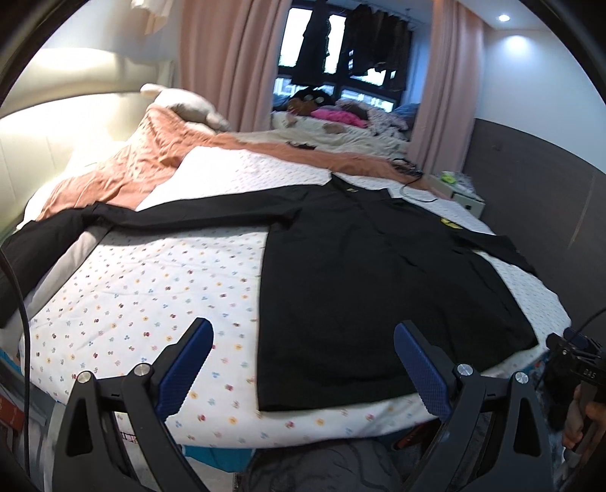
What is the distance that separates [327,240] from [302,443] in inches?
14.22

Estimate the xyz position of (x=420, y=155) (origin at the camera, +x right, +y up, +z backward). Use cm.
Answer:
(101.3, 84.4, -165.3)

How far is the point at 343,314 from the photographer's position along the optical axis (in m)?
0.30

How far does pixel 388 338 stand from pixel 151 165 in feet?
3.07

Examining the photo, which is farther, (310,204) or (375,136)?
(375,136)

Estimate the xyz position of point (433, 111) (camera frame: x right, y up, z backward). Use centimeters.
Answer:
(110.1, 119.1, -142.1)

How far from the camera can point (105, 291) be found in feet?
0.82

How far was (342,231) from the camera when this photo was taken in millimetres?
497

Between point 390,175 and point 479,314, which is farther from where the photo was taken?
point 390,175

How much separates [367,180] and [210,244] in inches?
29.22

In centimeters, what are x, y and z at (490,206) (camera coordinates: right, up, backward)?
(157.7, 40.7, -142.8)

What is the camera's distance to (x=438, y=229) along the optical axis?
2.038 ft

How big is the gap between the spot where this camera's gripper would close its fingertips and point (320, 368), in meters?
0.13

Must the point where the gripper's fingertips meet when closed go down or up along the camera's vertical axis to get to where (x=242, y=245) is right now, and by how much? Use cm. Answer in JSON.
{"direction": "up", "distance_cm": 5.2}

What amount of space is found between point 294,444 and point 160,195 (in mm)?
648

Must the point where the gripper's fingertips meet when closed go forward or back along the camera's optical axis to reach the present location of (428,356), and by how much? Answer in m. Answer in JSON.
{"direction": "back", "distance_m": 0.055}

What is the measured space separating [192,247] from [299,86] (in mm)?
2334

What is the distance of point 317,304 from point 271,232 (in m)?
0.20

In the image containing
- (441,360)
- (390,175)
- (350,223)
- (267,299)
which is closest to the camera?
(441,360)

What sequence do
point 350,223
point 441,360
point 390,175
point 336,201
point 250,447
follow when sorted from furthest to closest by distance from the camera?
point 390,175, point 336,201, point 350,223, point 250,447, point 441,360

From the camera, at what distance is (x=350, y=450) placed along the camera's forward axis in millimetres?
172

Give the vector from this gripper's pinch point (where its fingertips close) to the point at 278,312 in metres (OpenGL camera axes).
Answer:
(-0.029, -0.037, -0.153)

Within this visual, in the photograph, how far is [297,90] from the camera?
197.8cm

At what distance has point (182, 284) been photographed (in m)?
0.30

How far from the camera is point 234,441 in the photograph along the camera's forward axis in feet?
0.50

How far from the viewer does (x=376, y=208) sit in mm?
667

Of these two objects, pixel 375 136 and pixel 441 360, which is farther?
pixel 375 136
